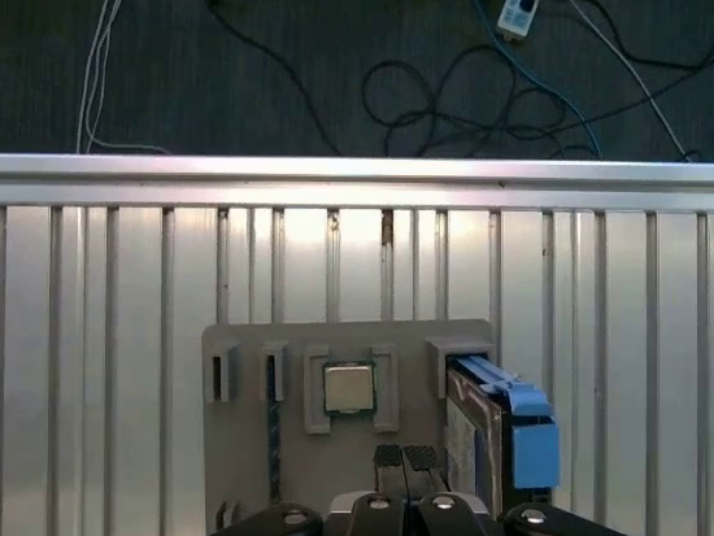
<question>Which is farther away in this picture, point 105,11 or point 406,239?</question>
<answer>point 105,11</answer>
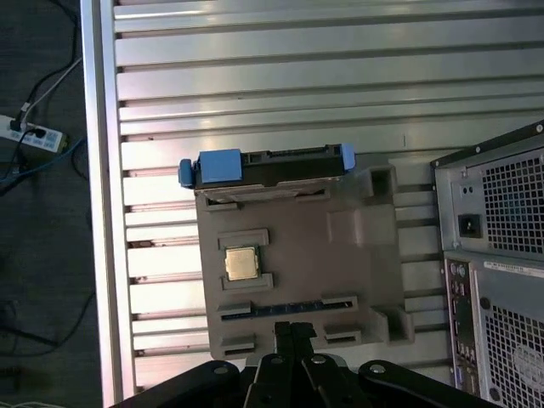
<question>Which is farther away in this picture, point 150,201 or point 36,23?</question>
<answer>point 36,23</answer>
